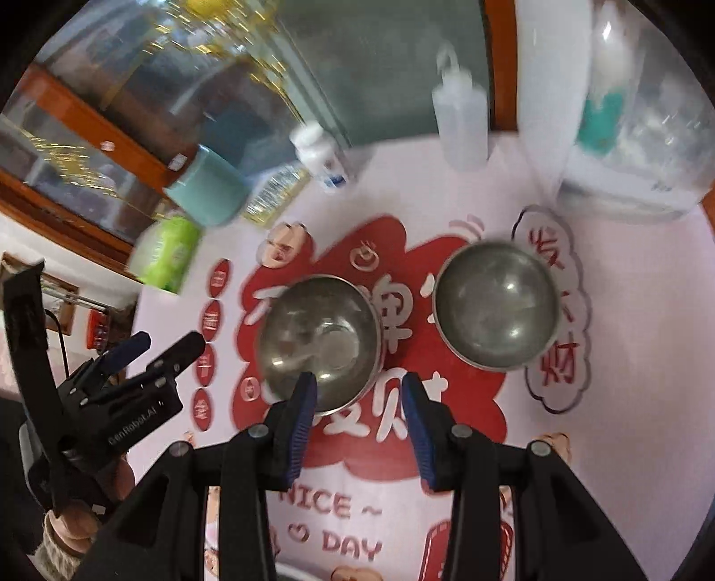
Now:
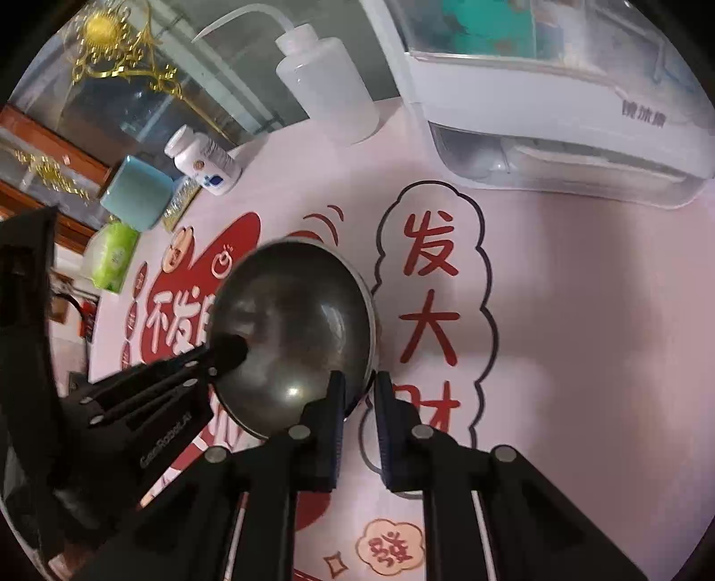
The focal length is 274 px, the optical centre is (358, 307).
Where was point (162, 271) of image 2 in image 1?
[262, 267]
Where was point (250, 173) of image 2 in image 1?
[368, 179]
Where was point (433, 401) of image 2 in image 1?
[564, 344]
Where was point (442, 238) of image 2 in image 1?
[551, 246]
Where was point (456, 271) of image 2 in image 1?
[563, 267]
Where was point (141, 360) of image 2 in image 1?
[240, 361]
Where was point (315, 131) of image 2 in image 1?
[428, 151]
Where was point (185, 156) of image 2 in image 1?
[316, 154]
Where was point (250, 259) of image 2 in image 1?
[468, 252]
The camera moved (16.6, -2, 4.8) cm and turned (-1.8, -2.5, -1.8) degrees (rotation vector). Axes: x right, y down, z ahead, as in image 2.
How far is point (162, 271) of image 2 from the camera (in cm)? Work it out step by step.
Same point in image 1: (262, 267)
Lens distortion: too large to triangulate
Estimated depth ≈ 31.8 cm
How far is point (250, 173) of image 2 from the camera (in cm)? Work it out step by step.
Same point in image 1: (368, 179)
Lens distortion: too large to triangulate
Estimated depth ≈ 28.8 cm
